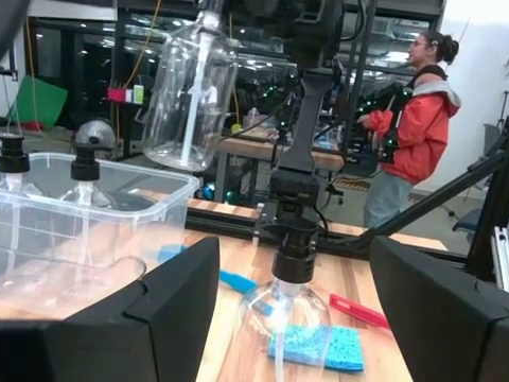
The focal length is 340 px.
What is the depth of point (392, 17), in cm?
401.7
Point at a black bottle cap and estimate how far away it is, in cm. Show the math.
Position in the image: (13, 158)
Edge pixels: (13, 135), (13, 172)
Size in pixels = 172 - 135 = 37 px
Actual size ~ 3.8 cm
Distance from the camera = focal length * actual size / size in pixels = 340 * 3.8 / 37 = 34.9 cm
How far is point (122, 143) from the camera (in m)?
3.956
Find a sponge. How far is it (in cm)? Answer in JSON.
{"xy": [343, 359], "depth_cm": 36.3}
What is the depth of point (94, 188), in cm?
36.1
